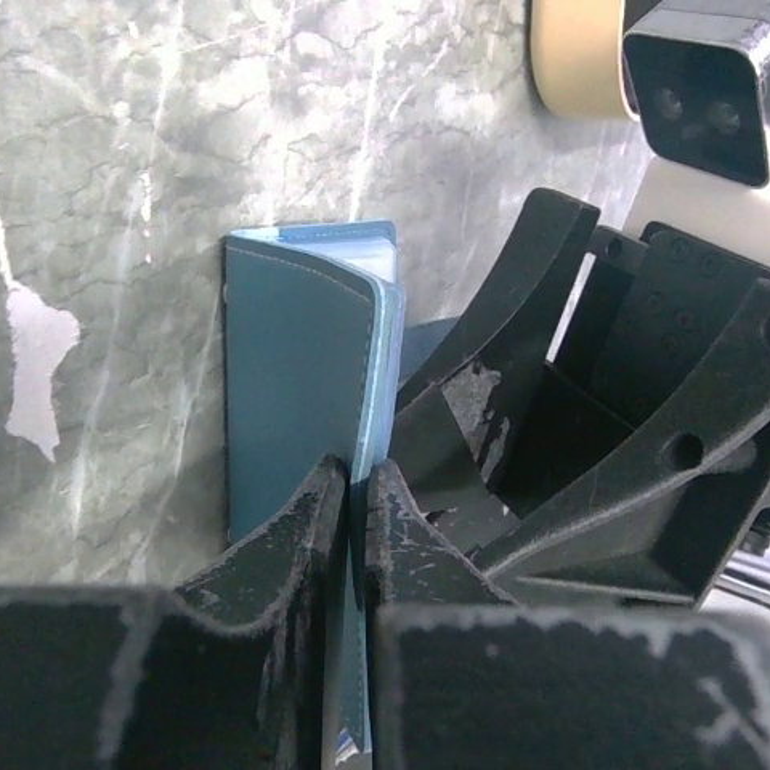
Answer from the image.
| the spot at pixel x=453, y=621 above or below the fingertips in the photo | Below. |
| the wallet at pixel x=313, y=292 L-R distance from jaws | Left: 1.1 centimetres. |
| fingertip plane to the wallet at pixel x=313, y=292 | 3.0 centimetres. |
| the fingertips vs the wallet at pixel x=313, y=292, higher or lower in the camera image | Lower. |
